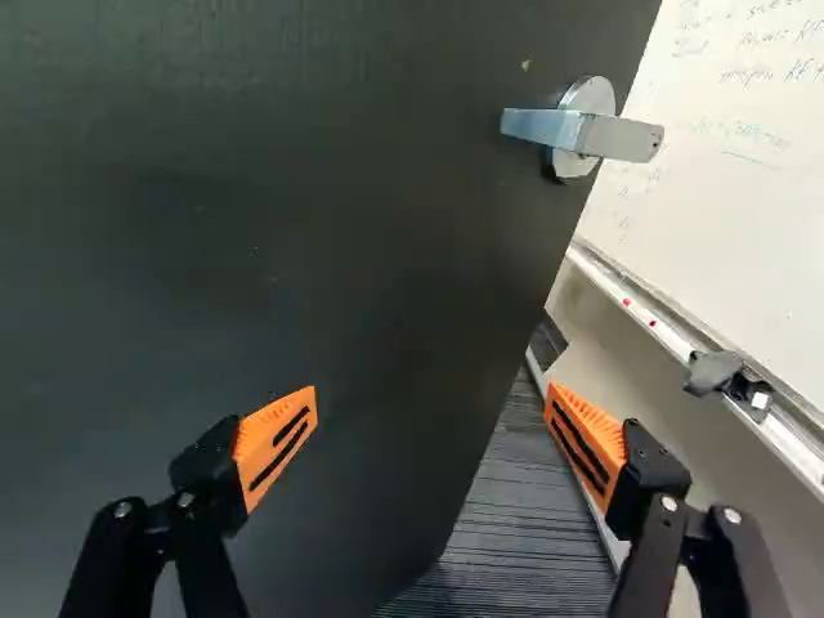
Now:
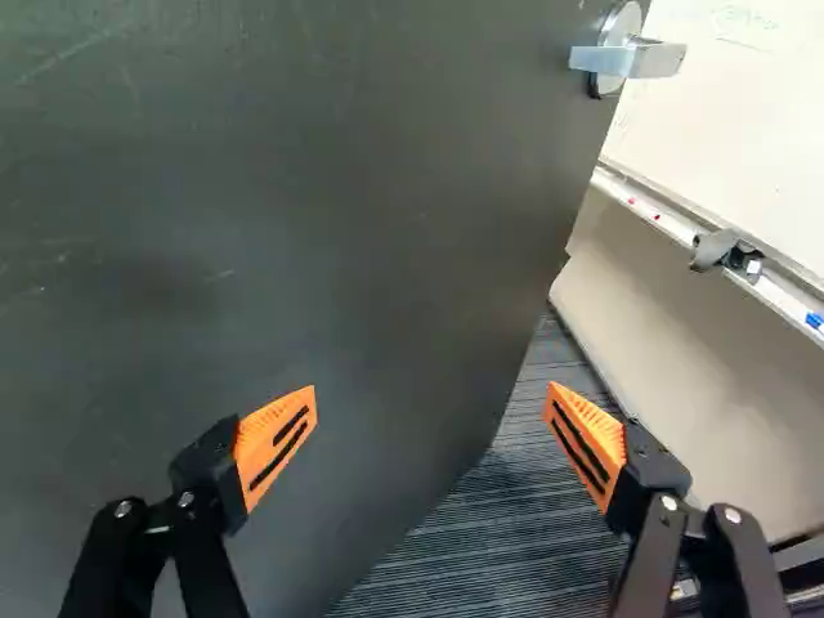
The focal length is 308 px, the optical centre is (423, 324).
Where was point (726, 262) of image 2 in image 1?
[727, 389]
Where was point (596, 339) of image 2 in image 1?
hidden
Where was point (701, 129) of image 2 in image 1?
[702, 240]
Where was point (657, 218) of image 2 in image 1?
[652, 324]
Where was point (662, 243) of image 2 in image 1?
[659, 356]
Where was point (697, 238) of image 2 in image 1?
[694, 355]
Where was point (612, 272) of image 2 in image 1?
[606, 370]
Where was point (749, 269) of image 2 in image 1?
[755, 403]
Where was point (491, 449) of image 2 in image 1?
[437, 565]
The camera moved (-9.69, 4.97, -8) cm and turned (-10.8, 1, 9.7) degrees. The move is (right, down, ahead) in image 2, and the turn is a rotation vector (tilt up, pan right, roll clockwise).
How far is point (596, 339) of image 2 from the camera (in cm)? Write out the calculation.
Match in image 1: hidden, so can't triangulate
Depth by eye ~ 128.7 cm
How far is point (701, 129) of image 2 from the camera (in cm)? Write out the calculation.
Match in image 1: (702, 240)
Lens distortion: small
Corrected for the turn = (702, 240) rotated by (10.8, -1, -9.7) degrees = (692, 125)
Parallax in x = 692 - 701 = -9 px, too small to triangulate
Depth by eye ~ 70.4 cm
